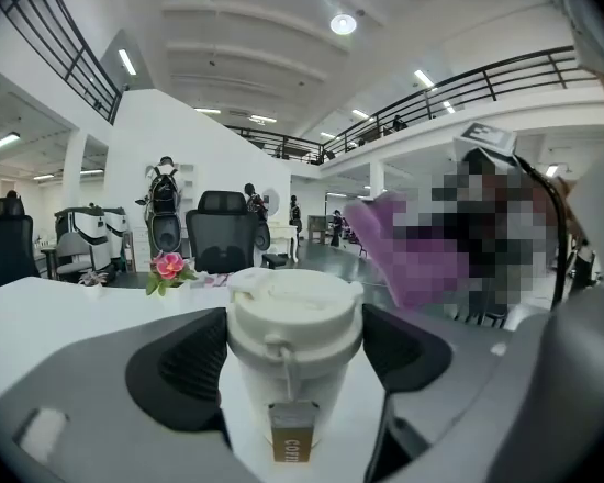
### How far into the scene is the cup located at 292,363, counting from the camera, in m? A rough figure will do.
Around 0.06 metres.

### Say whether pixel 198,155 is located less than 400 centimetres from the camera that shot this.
Yes.

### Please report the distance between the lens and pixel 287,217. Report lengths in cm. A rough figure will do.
Around 370 centimetres.

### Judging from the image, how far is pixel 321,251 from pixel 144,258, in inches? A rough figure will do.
Around 168 inches.

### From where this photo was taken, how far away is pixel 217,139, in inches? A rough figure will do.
Around 107 inches.

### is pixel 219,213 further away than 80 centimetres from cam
Yes.

